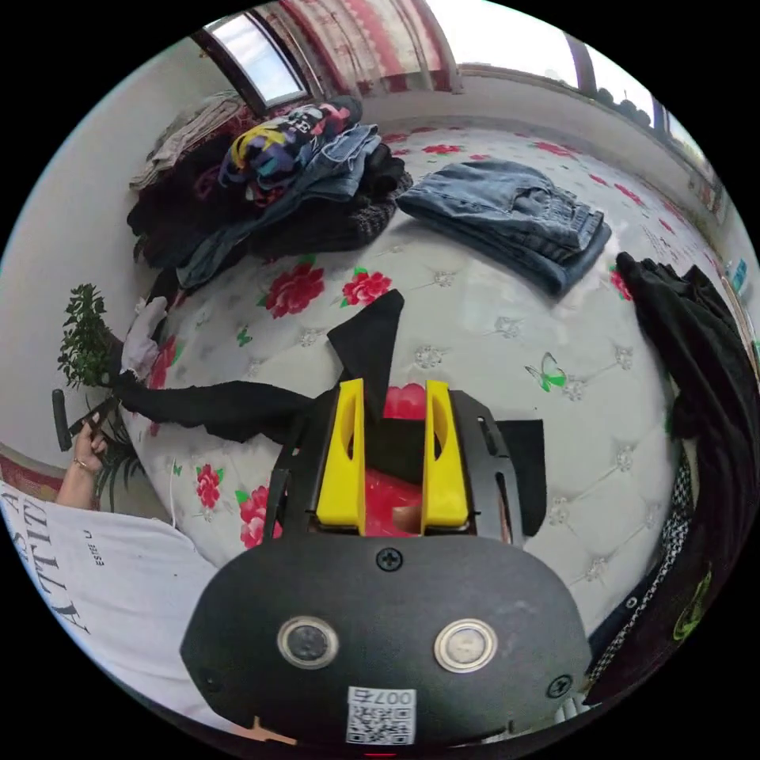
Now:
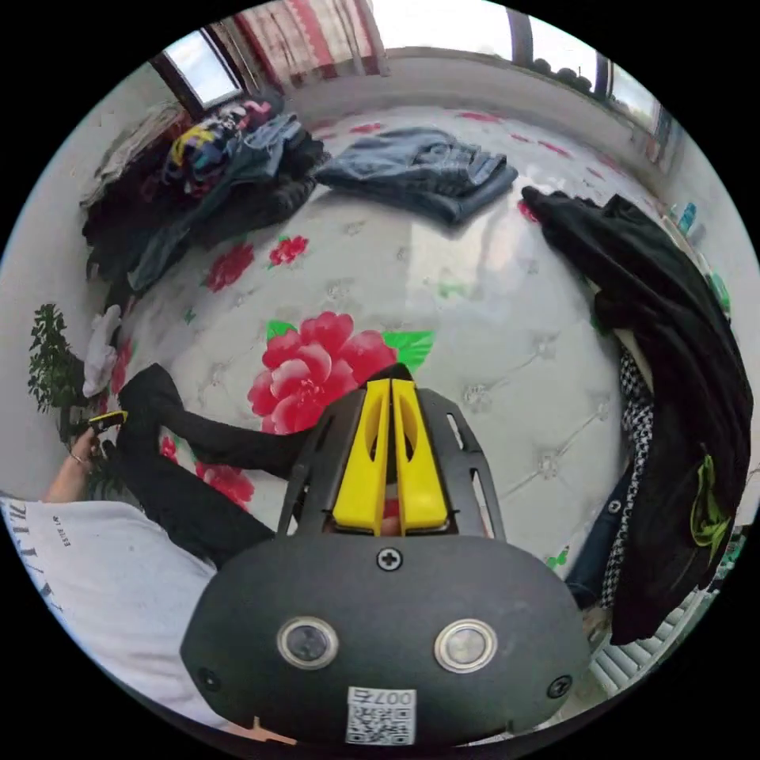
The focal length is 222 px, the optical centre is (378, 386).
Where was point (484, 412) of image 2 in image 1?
[559, 523]
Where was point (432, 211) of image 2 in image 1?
[533, 274]
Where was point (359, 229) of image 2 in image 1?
[450, 279]
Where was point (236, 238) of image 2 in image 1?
[302, 257]
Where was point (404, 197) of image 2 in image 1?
[502, 249]
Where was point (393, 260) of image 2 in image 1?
[490, 329]
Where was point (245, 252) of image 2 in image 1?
[313, 278]
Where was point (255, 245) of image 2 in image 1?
[325, 271]
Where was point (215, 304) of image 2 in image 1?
[275, 332]
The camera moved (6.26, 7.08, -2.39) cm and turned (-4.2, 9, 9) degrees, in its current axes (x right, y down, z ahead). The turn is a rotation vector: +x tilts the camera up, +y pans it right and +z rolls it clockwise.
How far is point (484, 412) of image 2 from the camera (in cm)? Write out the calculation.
In image 1: (559, 523)
Lens distortion: too large to triangulate
Depth by eye: about 22.4 cm
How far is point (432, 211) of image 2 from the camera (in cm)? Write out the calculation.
In image 1: (533, 274)
Lens distortion: too large to triangulate
Depth by eye: about 29.5 cm
